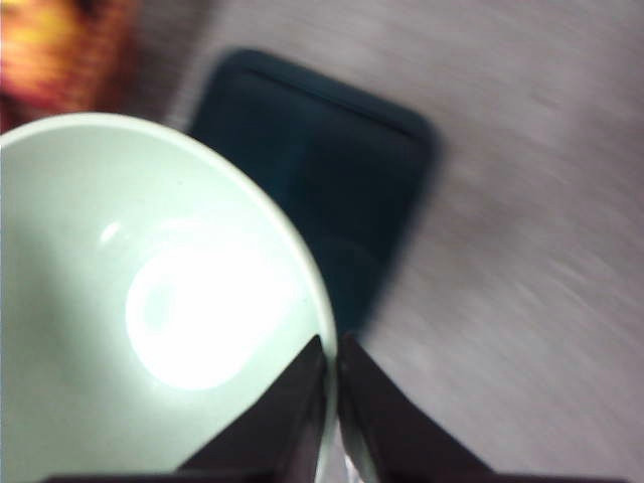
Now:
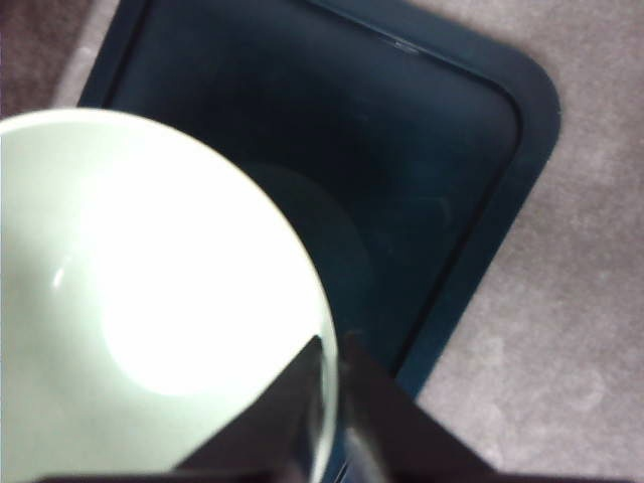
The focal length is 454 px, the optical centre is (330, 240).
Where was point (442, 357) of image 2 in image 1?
[385, 294]
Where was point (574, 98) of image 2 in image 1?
[455, 140]
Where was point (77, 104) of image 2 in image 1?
hidden
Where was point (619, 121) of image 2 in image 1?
[481, 152]
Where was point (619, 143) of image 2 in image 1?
[482, 164]
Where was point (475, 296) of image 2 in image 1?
[404, 256]
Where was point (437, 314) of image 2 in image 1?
[380, 266]
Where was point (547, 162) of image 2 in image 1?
[442, 176]
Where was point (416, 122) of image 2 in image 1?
[366, 155]
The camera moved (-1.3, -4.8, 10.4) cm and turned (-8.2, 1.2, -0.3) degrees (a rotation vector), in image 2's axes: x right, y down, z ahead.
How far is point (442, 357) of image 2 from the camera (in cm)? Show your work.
Match in image 1: (385, 294)
Lens distortion: small
With the camera's turn undone = (385, 294) rotated by (8.2, -1.2, 0.3) degrees = (375, 229)
Disparity in y = 229 − 357 = -128 px
Pixels from centre = 229 − 240 = -11 px
Depth = (focal length × move down − pixels from centre × move ahead) / disparity = (454 × (-4.8) − (-11) × 10.4) / (-128) = (-2179.2 − (-114.4)) / (-128) = -2064.8 / (-128) = 16.1 cm
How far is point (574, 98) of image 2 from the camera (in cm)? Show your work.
Match in image 1: (455, 140)
Lens distortion: small
With the camera's turn undone = (455, 140) rotated by (8.2, -1.2, 0.3) degrees = (451, 71)
Disparity in x = 451 − 574 = -123 px
Pixels from centre = 451 − 330 = 121 px
Depth = (focal length × move right − pixels from centre × move ahead) / disparity = (454 × (-1.3) − 121 × 10.4) / (-123) = (-590.2 − 1258.4) / (-123) = -1848.6 / (-123) = 15.0 cm
